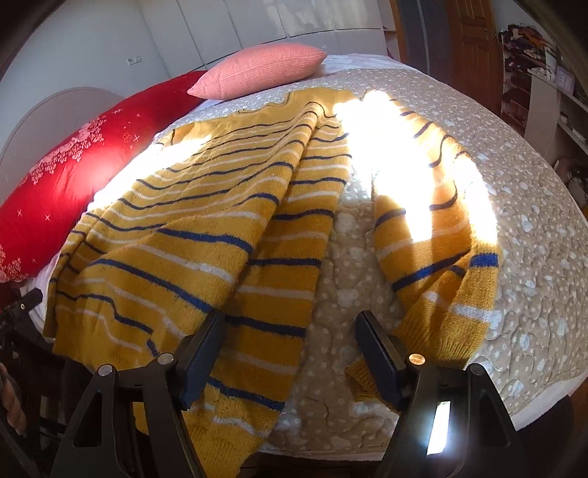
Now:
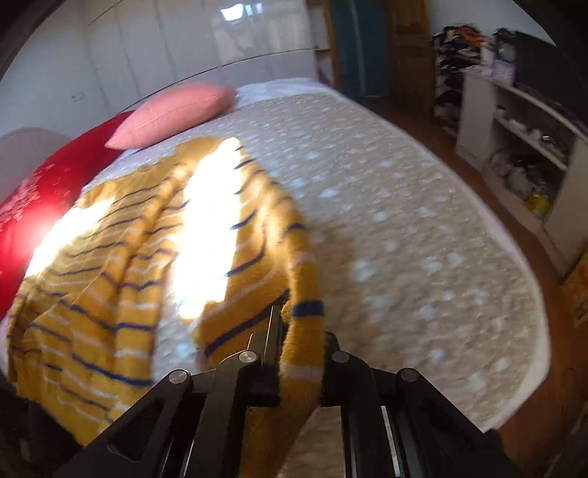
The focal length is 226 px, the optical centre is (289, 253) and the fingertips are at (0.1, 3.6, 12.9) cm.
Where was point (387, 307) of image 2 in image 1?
[545, 255]
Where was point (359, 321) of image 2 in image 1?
[533, 262]
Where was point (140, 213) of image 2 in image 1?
[293, 139]
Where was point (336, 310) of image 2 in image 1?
[521, 250]
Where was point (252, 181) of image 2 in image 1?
[427, 129]
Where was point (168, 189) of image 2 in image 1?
[315, 121]
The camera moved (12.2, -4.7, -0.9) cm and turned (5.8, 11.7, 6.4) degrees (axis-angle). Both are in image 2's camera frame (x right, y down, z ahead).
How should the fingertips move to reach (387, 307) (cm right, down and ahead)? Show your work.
Same point in image 1: (545, 255)
Lens distortion: too large to triangulate
Depth by eye ≈ 14.0 cm
Right of the camera ≈ 6.6 cm
Down from the camera ≈ 3.6 cm
Offset = (right, down, depth) − fingertips = (6.6, 3.6, 14.0) − (0.1, 3.6, 12.9) = (6.5, 0.0, 1.1) cm
Would the fingertips close on that exact spot? no
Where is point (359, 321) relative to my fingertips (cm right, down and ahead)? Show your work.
Same point in image 1: (533, 262)
Lens distortion: too large to triangulate
Depth by eye ≈ 13.7 cm
Right of the camera ≈ 4.5 cm
Down from the camera ≈ 4.4 cm
Offset = (right, down, depth) − fingertips = (4.5, 4.4, 13.7) − (0.1, 3.6, 12.9) = (4.4, 0.8, 0.8) cm
Would the fingertips close on that exact spot? maybe
